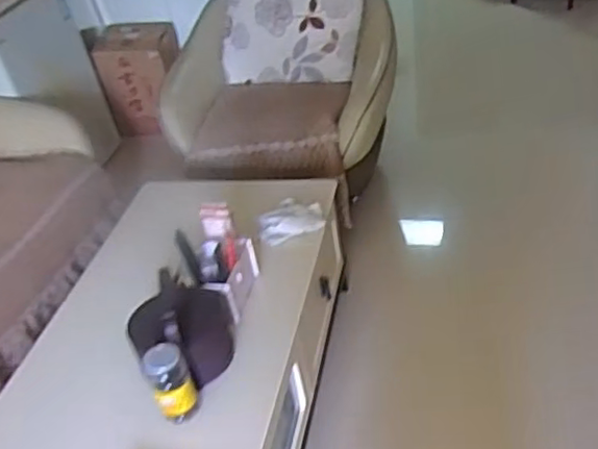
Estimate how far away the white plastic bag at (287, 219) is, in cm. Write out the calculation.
Edges: (259, 234), (323, 211)
Real size ~ 19.6 cm
Size in pixels = sqrt((323 - 259)**2 + (234 - 211)**2) = 68 px
Focal length ~ 650 px
Distance from the camera = focal length * real size / size in pixels = 650 * 19.6 / 68 = 187.4 cm
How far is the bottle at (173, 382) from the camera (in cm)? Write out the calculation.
Edges: (155, 345), (188, 418)
Real size ~ 16.6 cm
Size in pixels = sqrt((188 - 155)**2 + (418 - 345)**2) = 80 px
Distance from the camera = focal length * real size / size in pixels = 650 * 16.6 / 80 = 134.9 cm
